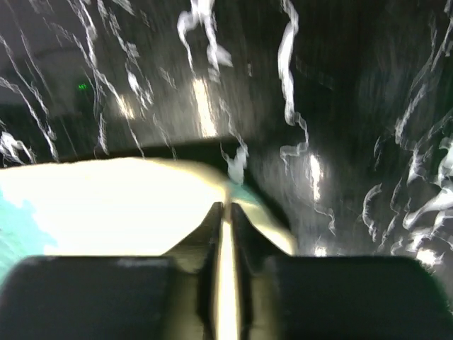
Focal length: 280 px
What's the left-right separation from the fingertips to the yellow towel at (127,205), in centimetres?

left 7.9 centimetres

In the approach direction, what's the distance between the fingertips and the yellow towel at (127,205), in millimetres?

about 41 millimetres

